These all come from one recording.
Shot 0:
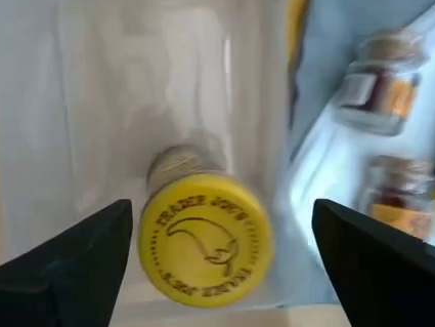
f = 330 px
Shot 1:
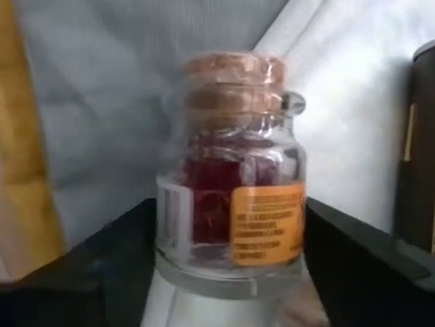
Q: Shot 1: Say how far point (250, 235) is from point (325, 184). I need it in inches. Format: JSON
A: {"result_in": 2.0}
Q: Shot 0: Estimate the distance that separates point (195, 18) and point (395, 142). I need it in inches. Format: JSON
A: {"result_in": 6.3}
